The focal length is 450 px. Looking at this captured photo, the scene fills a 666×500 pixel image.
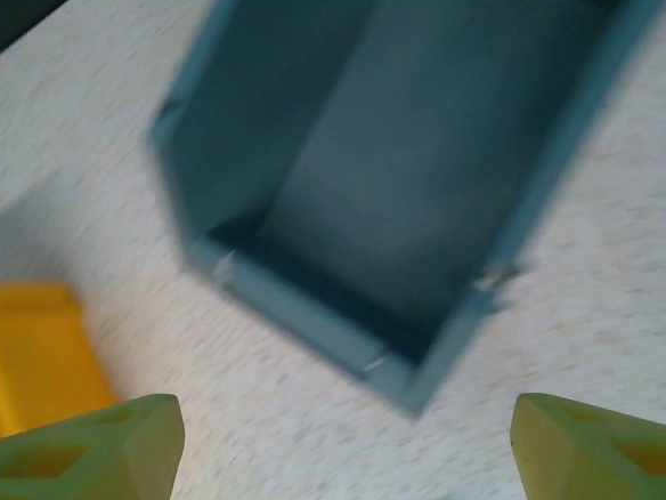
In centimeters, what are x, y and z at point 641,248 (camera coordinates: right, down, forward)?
(16.1, -0.1, 22.8)

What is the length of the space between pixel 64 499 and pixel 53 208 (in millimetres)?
351

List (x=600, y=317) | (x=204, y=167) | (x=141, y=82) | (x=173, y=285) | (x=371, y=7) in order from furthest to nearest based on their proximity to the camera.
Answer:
(x=141, y=82) > (x=173, y=285) > (x=371, y=7) > (x=600, y=317) > (x=204, y=167)

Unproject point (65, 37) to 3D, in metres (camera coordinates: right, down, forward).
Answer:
(-0.215, -0.171, 0.358)

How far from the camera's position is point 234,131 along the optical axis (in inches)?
8.47

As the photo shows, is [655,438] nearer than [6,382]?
Yes

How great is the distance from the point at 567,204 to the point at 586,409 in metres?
0.187

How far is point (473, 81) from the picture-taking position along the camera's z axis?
0.844 feet

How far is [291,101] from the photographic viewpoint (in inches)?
9.64

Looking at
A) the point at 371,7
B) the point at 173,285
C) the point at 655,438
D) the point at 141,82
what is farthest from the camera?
the point at 141,82

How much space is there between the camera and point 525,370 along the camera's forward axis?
0.240 metres

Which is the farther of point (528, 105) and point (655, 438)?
point (528, 105)

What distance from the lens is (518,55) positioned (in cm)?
25.1

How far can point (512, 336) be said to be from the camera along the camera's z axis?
0.799 ft

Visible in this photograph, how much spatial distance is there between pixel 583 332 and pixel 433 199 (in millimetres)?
107

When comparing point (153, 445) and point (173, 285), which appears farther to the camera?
point (173, 285)

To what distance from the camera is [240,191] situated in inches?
9.65

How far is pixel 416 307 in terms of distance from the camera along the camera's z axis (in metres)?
0.257

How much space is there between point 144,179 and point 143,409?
0.276 metres

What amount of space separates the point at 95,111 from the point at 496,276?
0.331m

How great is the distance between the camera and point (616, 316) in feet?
0.752

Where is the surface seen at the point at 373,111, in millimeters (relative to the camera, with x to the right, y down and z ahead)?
(25, -85, 274)

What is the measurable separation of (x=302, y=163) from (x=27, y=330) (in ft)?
0.665
